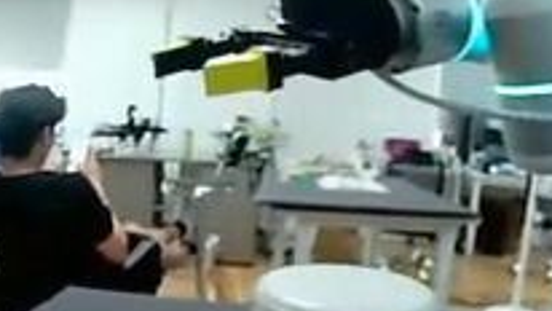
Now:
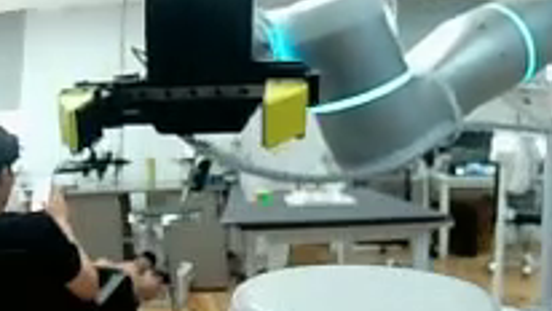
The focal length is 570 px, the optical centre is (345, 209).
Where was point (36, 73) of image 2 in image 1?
[81, 35]
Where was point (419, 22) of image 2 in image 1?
hidden
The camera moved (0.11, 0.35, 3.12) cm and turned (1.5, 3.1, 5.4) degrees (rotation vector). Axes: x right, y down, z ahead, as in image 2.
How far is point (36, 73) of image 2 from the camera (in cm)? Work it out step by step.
Same point in image 1: (81, 35)
Lens distortion: too large to triangulate
Depth ≈ 452.5 cm
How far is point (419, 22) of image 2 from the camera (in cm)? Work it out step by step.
Same point in image 1: hidden, so can't triangulate
Depth ≈ 495.0 cm
